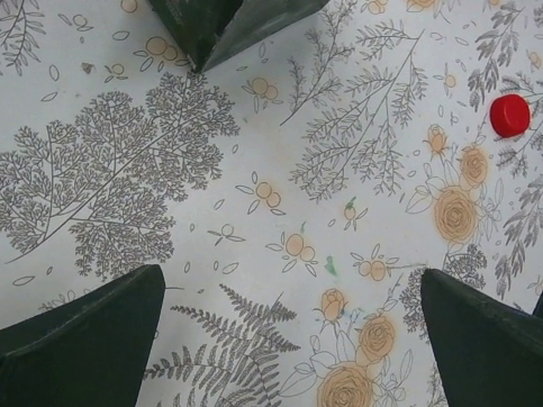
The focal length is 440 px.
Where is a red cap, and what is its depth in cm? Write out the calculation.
Pixel: (509, 108)
Edges: (503, 95), (517, 135)
Size in the image = sqrt((517 - 503)**2 + (135 - 95)**2) = 42 px
True size ~ 3.1 cm
Distance = focal length * true size / size in the image = 440 * 3.1 / 42 = 32.5 cm
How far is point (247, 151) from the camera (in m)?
0.252
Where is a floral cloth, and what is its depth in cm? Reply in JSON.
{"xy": [295, 181], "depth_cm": 26.3}
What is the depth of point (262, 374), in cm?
24.8
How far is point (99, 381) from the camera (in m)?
0.105
